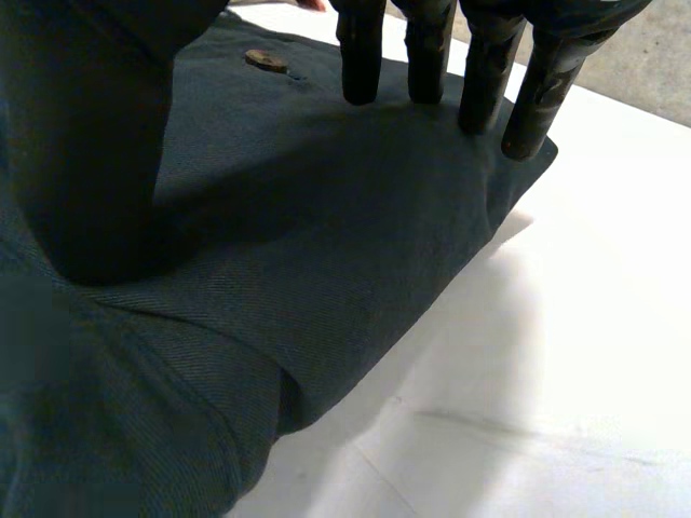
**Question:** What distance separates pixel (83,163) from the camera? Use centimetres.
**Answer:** Estimated at 7.1 cm.

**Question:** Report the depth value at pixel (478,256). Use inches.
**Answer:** 8.2 in.

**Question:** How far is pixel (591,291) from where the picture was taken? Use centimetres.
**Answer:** Roughly 20.1 cm from the viewpoint.

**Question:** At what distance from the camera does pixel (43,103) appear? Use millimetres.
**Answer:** It's 64 mm away.

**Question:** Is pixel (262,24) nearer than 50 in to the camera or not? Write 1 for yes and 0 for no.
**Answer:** 1

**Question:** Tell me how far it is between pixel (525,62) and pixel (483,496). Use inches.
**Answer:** My estimate is 23.0 in.

